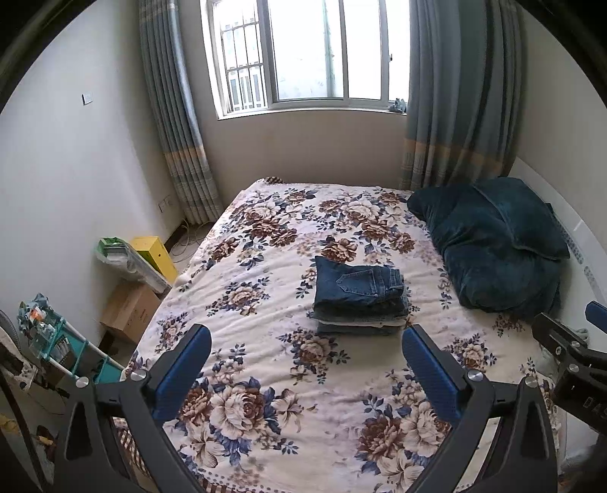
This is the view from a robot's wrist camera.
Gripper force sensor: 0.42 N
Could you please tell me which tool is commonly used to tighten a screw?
A screwdriver
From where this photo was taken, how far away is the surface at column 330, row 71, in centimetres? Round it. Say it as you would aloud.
One hundred twenty-five centimetres.
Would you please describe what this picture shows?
A gripper is held over a bed with a floral cover, where a stack of folded clothes and a dark bundle of bedding lie near a curtained window.
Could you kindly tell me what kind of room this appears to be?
It appears to be a bedroom.
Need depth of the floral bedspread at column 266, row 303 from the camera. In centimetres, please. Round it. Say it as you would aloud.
Eighty-seven centimetres.
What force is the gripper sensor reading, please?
0.42 N
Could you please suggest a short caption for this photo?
Folded clothes on a floral bed
